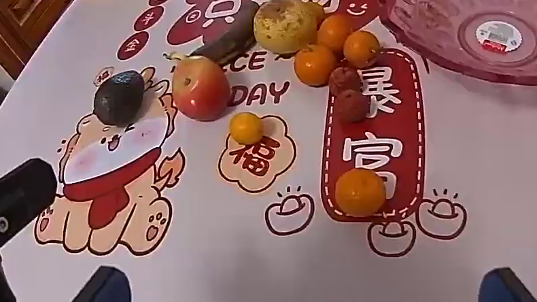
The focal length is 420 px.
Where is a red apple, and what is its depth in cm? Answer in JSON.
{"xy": [200, 88], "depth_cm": 42.3}
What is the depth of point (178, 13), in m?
0.617
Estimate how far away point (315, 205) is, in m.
0.363
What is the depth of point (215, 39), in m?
0.497
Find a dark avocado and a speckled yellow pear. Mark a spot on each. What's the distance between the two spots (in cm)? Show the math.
Dark avocado: at (117, 96), depth ≈ 46.3 cm
Speckled yellow pear: at (285, 25), depth ≈ 44.1 cm
Gap in the image plane ≈ 21.6 cm
Depth gap = 46.3 − 44.1 = 2.2 cm
Straight-line distance = √(gap in the image plane² + depth gap²) = √(21.6² + 2.2²) = 21.7 cm
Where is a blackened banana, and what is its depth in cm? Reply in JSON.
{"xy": [229, 45], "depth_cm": 49.0}
